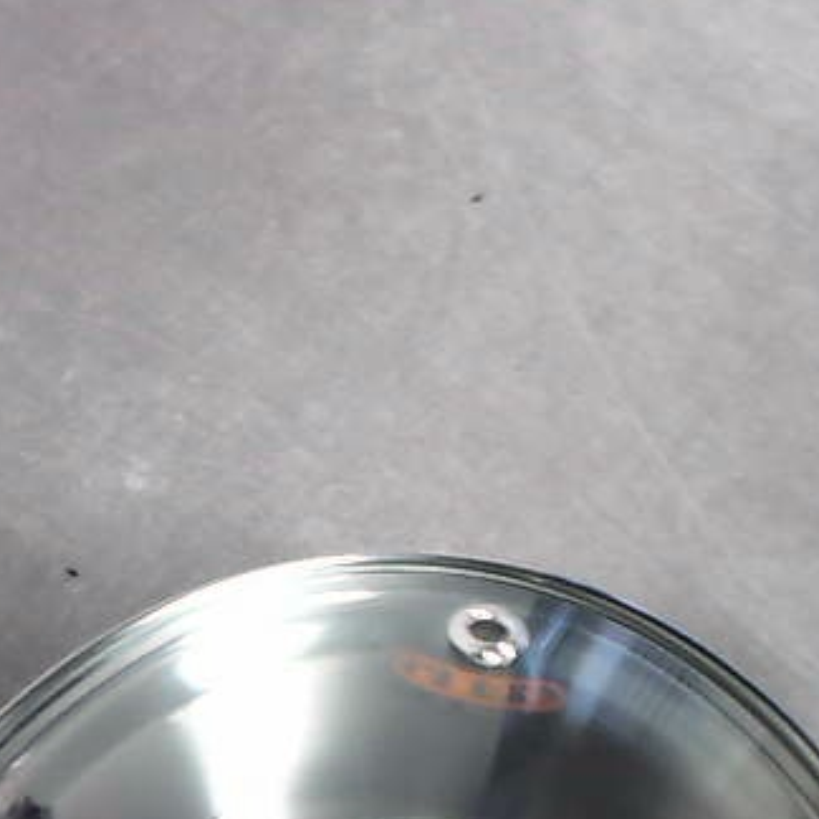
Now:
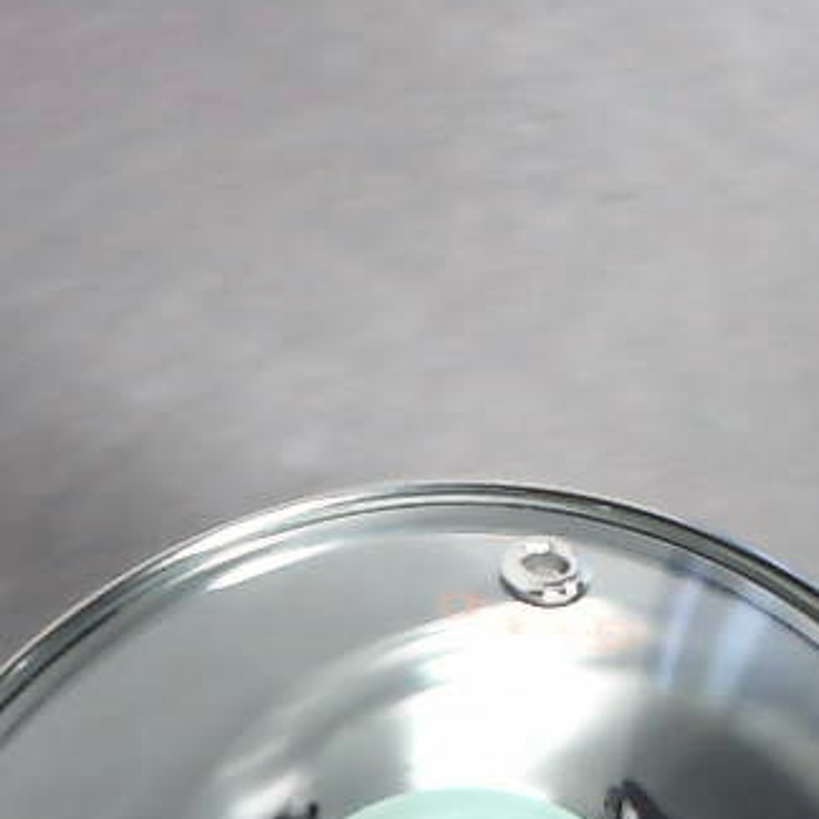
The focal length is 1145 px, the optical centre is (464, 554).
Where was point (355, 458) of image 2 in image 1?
[208, 478]
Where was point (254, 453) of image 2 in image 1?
[96, 480]
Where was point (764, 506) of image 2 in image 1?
[654, 498]
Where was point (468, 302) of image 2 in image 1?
[328, 310]
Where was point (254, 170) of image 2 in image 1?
[93, 190]
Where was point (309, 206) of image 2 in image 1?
[153, 223]
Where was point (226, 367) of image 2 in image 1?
[64, 392]
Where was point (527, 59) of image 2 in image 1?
[380, 68]
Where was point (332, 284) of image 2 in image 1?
[180, 300]
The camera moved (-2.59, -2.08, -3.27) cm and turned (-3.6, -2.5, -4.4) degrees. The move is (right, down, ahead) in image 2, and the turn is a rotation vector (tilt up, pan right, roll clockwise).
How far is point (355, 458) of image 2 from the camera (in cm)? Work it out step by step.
Match in image 1: (208, 478)
Lens distortion: small
Corrected for the turn = (208, 478) rotated by (3.6, 2.5, 4.4) degrees = (268, 389)
Parallax in x = 268 - 355 = -87 px
Pixels from centre = 268 - 464 = -196 px
Depth = (focal length · move right - pixels from centre · move ahead) / parallax = (1145 · (-2.59) - (-196) · (-3.27)) / (-87) = (-2965.55 - 640.92) / (-87) = -3606.47 / (-87) = 41.5 cm
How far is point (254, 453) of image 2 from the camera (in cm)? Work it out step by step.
Match in image 1: (96, 480)
Lens distortion: small
Corrected for the turn = (96, 480) rotated by (3.6, 2.5, 4.4) degrees = (158, 383)
Parallax in x = 158 - 254 = -96 px
Pixels from centre = 158 - 464 = -306 px
Depth = (focal length · move right - pixels from centre · move ahead) / parallax = (1145 · (-2.59) - (-306) · (-3.27)) / (-96) = (-2965.55 - 1000.62) / (-96) = -3966.17 / (-96) = 41.3 cm
